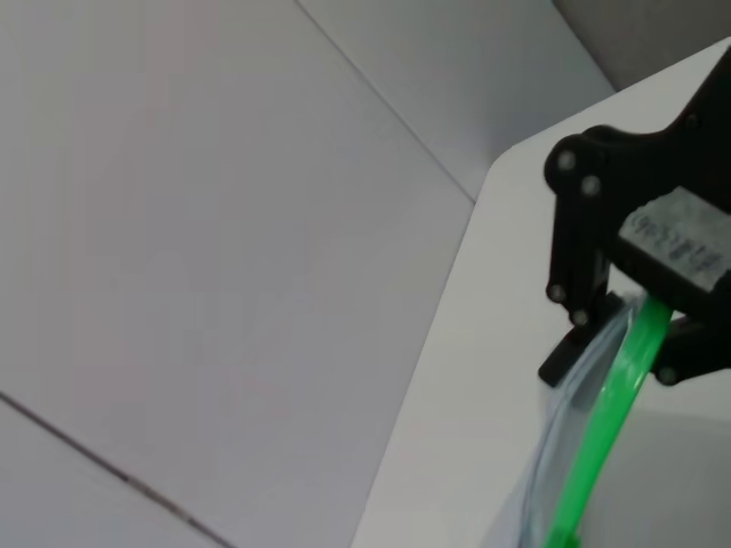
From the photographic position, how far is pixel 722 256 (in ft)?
0.767

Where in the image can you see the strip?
(604, 421)

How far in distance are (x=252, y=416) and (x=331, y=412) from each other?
0.073 meters

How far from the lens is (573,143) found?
253 mm

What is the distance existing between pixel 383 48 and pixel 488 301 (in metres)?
0.264

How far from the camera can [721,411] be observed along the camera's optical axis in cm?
37.2

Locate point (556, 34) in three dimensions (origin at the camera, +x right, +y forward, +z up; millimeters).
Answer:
(266, 939, 325)

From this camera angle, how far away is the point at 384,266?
60.4cm

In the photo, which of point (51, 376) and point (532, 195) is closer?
point (51, 376)

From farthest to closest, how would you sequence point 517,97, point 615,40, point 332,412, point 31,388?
point 615,40 > point 517,97 > point 332,412 > point 31,388

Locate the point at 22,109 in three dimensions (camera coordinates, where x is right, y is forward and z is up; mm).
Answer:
(-197, 413, 99)

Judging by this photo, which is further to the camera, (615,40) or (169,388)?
(615,40)

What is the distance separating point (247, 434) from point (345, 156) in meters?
0.253

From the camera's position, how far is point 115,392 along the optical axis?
41.2 cm

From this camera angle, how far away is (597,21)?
1.002 meters

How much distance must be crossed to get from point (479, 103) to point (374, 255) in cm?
26.3

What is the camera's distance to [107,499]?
397 millimetres

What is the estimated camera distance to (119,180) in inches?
17.51
